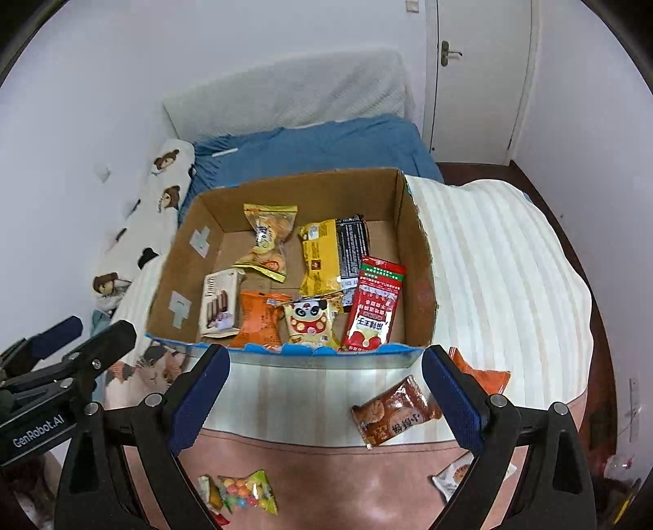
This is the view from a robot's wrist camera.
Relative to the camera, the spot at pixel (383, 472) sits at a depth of 24.6 cm.
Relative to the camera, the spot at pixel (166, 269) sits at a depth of 30.5 cm.
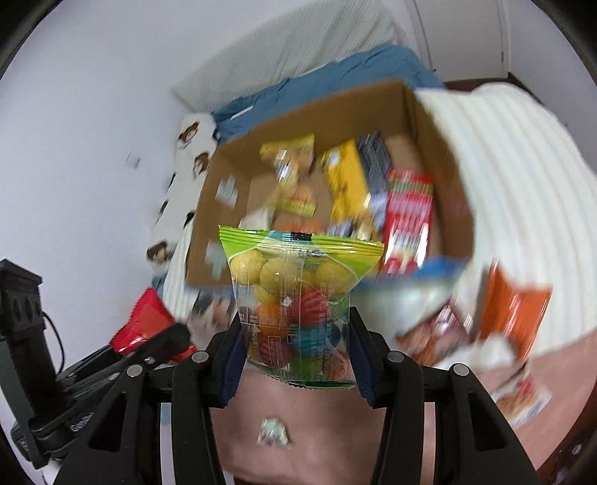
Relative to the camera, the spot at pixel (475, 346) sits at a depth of 20.4 cm.
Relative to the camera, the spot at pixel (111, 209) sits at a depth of 74.8 cm.
